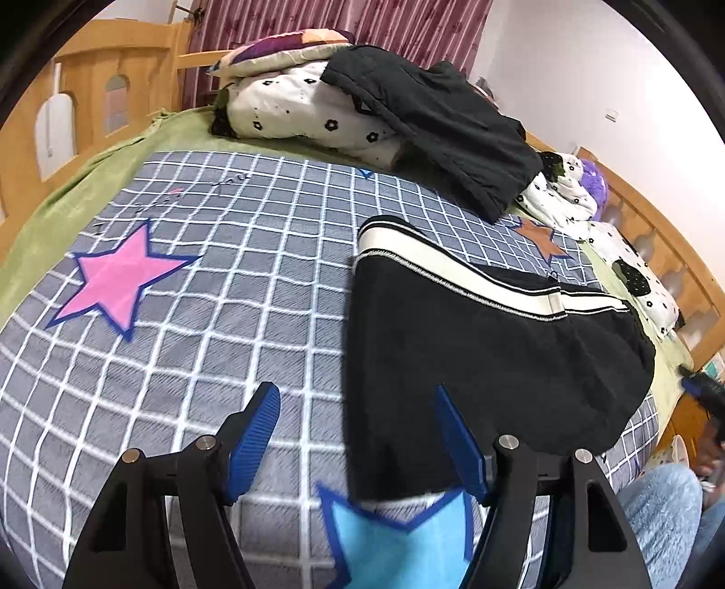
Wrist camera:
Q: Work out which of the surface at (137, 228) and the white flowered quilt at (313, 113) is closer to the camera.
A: The surface at (137, 228) is closer.
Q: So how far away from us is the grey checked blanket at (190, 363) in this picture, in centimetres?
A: Its depth is about 17.9 centimetres.
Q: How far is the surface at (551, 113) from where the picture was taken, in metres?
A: It's about 1.180 metres away.
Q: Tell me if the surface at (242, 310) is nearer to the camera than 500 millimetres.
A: yes
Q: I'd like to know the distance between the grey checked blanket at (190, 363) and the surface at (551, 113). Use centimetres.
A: Straight line: 226.9 centimetres.
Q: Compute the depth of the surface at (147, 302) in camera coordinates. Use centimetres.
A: 20.1 centimetres, roughly.
